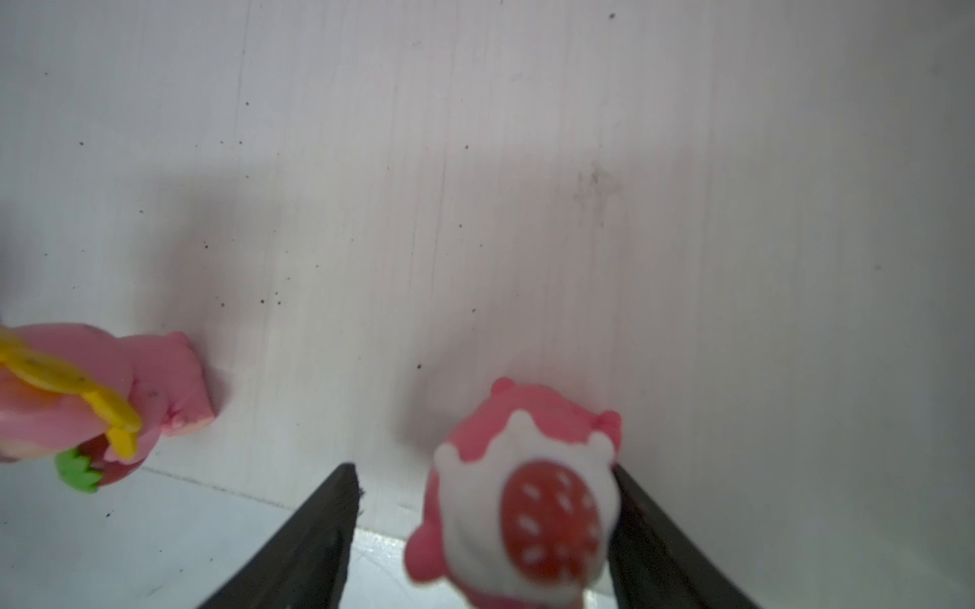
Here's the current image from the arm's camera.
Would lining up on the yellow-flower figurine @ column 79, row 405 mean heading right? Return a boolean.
false
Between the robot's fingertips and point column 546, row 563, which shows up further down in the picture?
point column 546, row 563
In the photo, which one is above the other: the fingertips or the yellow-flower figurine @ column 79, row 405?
the yellow-flower figurine @ column 79, row 405
